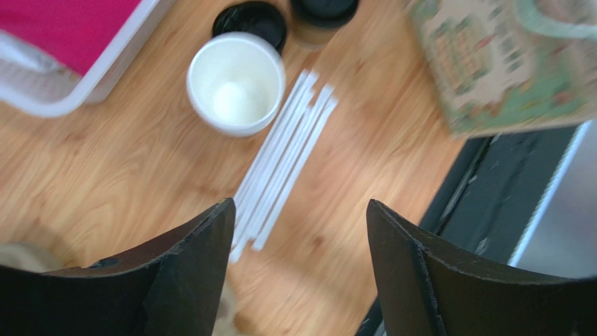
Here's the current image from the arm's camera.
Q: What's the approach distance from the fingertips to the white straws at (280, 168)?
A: Approximately 19.4 cm
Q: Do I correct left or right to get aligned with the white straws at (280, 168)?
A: Left
